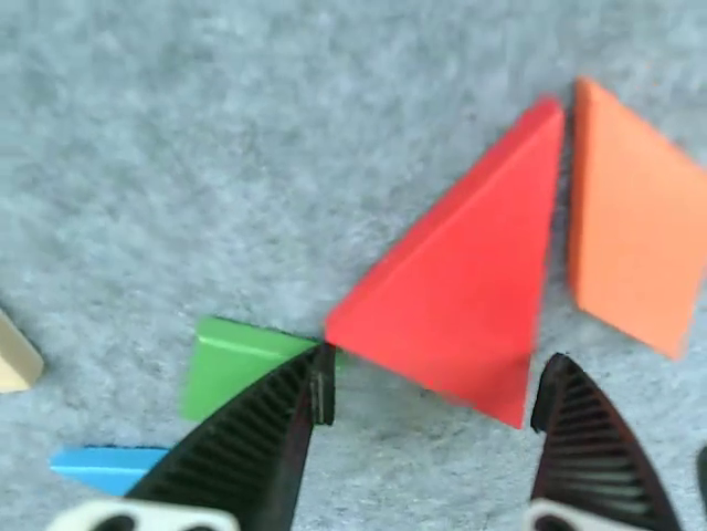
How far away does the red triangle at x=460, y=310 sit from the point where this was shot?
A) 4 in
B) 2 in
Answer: A
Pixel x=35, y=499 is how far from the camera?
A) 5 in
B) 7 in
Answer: B
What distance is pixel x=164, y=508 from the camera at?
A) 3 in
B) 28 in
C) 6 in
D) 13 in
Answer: A
